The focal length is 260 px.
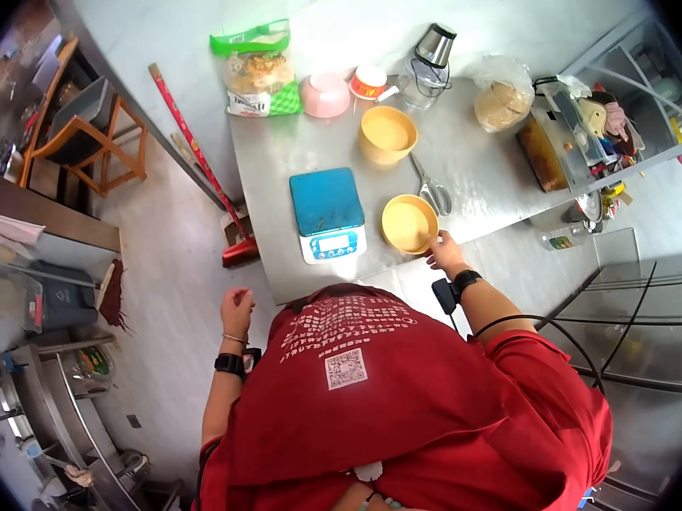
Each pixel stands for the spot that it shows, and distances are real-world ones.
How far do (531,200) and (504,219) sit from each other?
17.9 cm

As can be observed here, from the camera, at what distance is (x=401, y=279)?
146.0 cm

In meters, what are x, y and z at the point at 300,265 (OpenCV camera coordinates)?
(-0.091, 0.022, 0.585)

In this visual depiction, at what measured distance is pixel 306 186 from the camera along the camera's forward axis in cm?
56.9

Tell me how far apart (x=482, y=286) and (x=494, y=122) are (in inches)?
24.54

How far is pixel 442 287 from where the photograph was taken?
0.492 m

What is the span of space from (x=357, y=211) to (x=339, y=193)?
58mm

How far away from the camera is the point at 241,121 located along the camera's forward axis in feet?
2.112

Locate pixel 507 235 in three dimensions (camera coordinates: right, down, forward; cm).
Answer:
(117.4, -14.8, 157.6)

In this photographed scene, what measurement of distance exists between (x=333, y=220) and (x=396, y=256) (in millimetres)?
181

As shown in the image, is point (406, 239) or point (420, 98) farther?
point (420, 98)

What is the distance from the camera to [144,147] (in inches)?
51.73

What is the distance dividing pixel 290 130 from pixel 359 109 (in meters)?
0.214

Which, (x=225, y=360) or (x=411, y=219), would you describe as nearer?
(x=225, y=360)

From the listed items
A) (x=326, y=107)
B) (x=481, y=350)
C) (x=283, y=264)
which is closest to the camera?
(x=481, y=350)

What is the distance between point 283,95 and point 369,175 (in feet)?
1.005

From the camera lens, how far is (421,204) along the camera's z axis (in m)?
0.619

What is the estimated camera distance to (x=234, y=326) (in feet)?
1.524

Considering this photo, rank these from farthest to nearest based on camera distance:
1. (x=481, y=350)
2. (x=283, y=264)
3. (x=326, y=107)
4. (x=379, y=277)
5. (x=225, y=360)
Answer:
(x=379, y=277), (x=326, y=107), (x=283, y=264), (x=225, y=360), (x=481, y=350)

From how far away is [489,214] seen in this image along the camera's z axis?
0.691 metres

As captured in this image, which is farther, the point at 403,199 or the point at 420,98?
the point at 420,98

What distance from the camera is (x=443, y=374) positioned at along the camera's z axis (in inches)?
7.26

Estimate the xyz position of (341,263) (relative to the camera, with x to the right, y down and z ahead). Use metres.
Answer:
(0.001, 0.019, 0.600)
